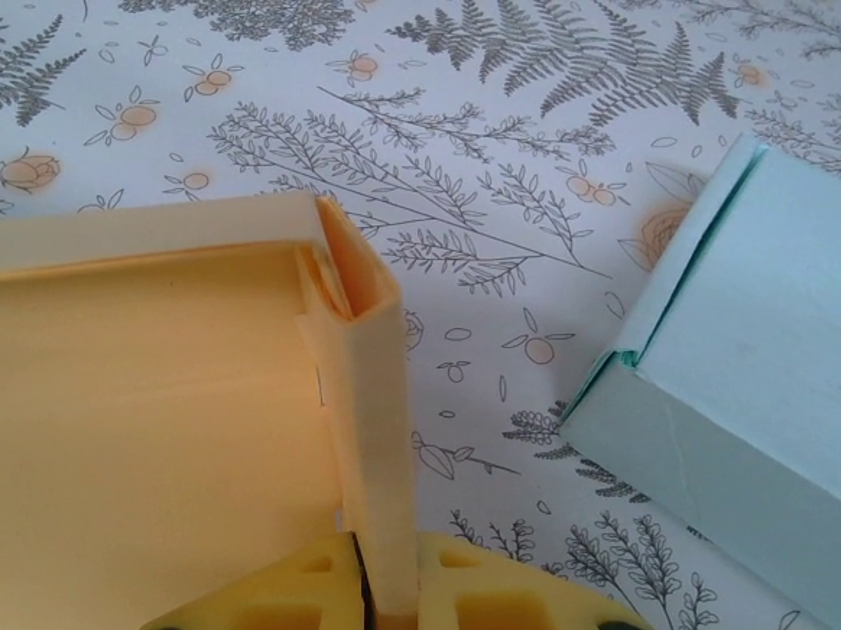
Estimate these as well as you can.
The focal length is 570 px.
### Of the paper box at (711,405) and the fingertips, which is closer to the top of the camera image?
the paper box at (711,405)

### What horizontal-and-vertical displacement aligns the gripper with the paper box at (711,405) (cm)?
right 7.1cm, up 0.8cm

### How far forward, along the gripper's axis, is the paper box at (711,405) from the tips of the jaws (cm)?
3.5cm

